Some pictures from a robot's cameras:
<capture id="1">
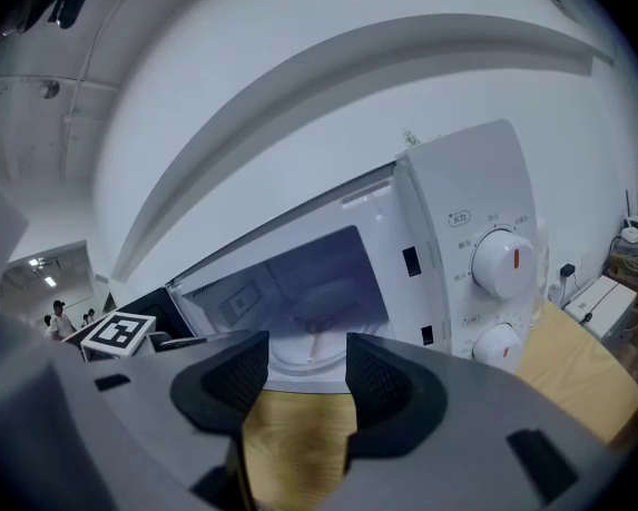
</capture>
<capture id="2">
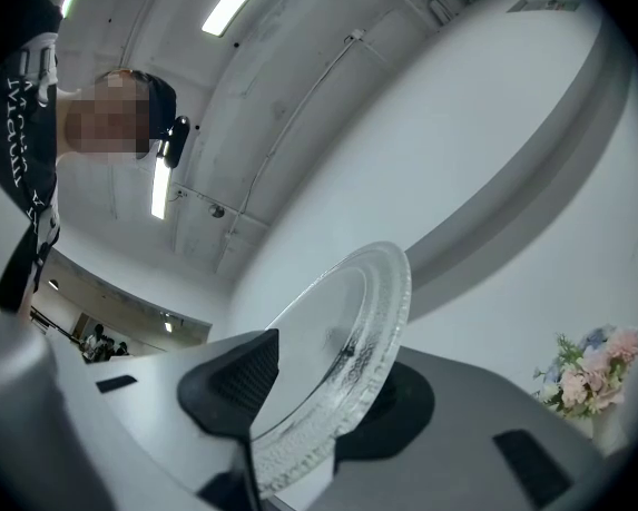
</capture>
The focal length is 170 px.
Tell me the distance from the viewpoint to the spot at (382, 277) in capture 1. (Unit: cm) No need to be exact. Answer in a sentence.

The spot at (382, 277) in capture 1 sits about 13 cm away.

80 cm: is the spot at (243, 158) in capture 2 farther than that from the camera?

Yes.

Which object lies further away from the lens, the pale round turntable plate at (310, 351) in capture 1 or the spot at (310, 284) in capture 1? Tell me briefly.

The spot at (310, 284) in capture 1, by depth.

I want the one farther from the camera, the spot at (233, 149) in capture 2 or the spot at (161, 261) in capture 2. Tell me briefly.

Looks like the spot at (161, 261) in capture 2.

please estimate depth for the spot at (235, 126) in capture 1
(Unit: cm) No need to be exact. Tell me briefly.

Estimated at 54 cm.

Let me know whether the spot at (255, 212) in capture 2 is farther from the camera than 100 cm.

Yes.

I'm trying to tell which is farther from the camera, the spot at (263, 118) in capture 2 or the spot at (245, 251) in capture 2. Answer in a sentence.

The spot at (245, 251) in capture 2 sits farther back.

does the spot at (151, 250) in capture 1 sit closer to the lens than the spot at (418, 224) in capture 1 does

No.

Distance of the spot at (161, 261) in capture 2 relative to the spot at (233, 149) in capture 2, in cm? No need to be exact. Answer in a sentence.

They're about 243 cm apart.

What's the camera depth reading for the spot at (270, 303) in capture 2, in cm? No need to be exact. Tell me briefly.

Approximately 124 cm.

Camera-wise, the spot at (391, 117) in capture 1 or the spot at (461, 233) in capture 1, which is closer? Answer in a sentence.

The spot at (461, 233) in capture 1 is the nearer one.

